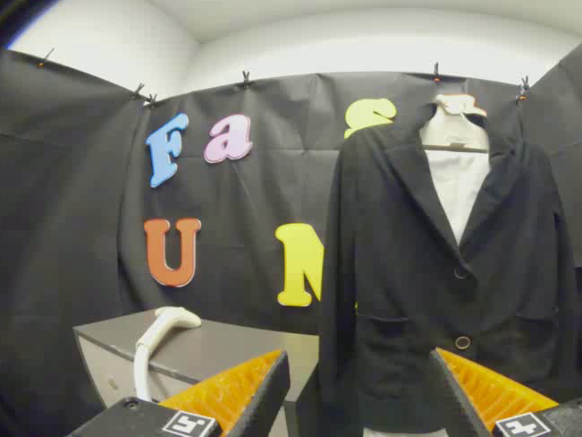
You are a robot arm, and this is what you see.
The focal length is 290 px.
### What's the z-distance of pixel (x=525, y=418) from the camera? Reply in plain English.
About 4.4 cm.

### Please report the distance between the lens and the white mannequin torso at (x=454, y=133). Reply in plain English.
Looks like 46.6 cm.

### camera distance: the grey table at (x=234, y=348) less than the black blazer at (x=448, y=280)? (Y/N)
N

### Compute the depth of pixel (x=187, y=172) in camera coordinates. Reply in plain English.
Roughly 112.1 cm from the viewpoint.

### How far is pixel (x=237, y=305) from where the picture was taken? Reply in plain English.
Depth: 100.7 cm.

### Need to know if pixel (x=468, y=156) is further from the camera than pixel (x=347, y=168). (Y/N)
N

